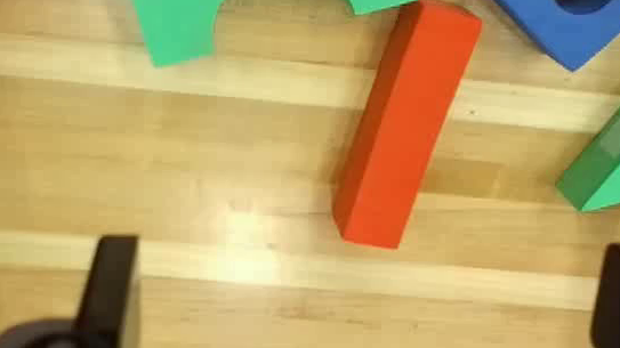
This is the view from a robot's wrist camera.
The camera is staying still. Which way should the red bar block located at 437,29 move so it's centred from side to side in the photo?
Left.

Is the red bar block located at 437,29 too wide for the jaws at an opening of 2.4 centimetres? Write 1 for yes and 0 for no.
1

